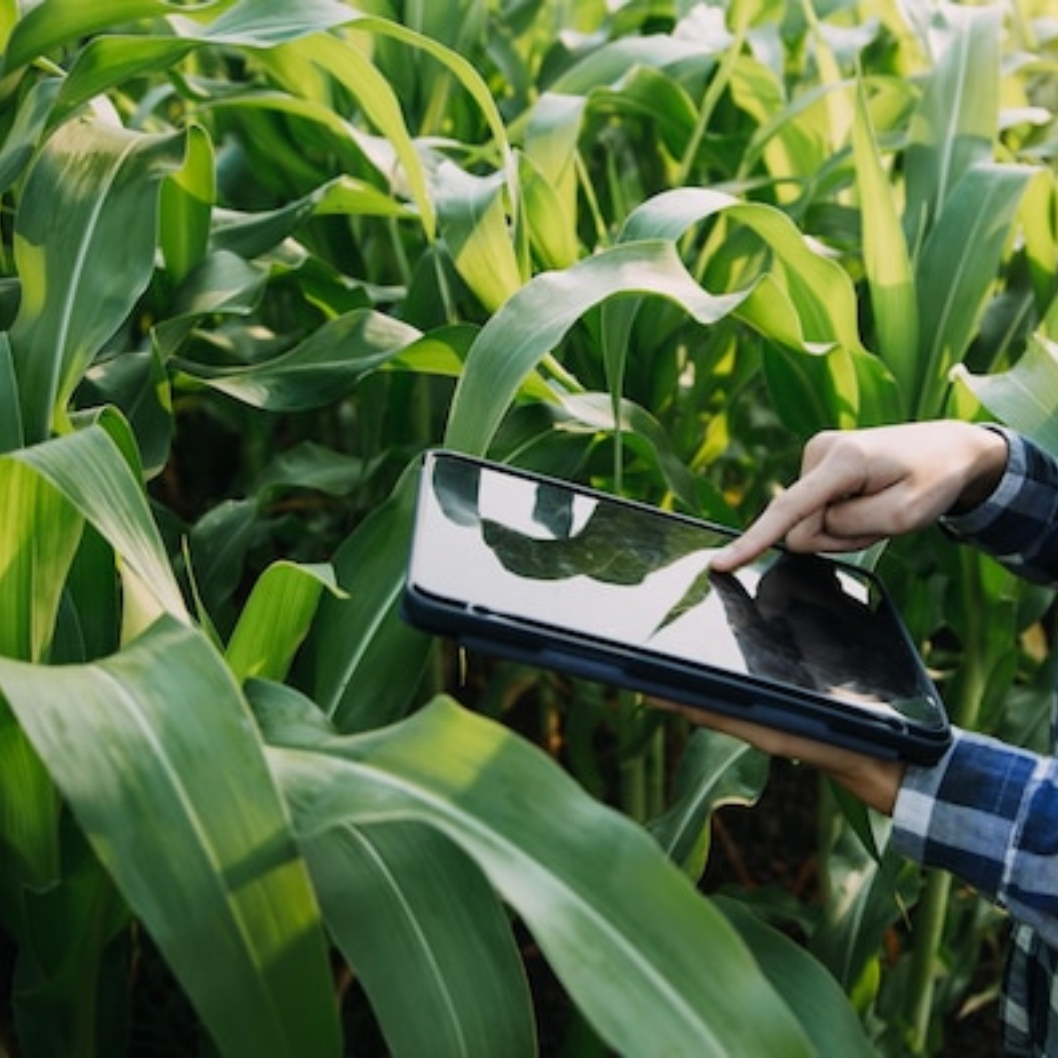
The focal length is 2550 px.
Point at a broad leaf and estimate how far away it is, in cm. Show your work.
Position in the image: (81, 255)
Opposite edges: (28, 439), (118, 129)
Apparent span = √((118 - 28)² + (439 - 129)²) = 323 px
True span ≈ 18.0 cm
Depth = focal length × true span / apparent span = 2550 × 18.0 / 323 = 142.1 cm
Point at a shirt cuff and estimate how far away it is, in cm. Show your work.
Position in the image: (965, 810)
Opposite edges: (939, 866), (997, 741)
Apparent span = √((997 - 939)² + (866 - 741)²) = 138 px
True span ≈ 6.7 cm
Depth = focal length × true span / apparent span = 2550 × 6.7 / 138 = 123.8 cm
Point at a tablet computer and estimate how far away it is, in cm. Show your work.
Position in the image: (663, 607)
Opposite edges: (418, 527), (941, 703)
Apparent span = √((941 - 418)² + (703 - 527)²) = 552 px
True span ≈ 26.6 cm
Depth = focal length × true span / apparent span = 2550 × 26.6 / 552 = 122.9 cm
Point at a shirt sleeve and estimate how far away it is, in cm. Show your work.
Position in the image: (1027, 514)
Opposite edges: (1024, 575), (1027, 439)
Apparent span = √((1027 - 1024)² + (575 - 439)²) = 136 px
True span ≈ 7.8 cm
Depth = focal length × true span / apparent span = 2550 × 7.8 / 136 = 146.2 cm
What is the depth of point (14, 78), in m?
1.550
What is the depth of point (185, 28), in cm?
150.3
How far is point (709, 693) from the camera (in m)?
1.161
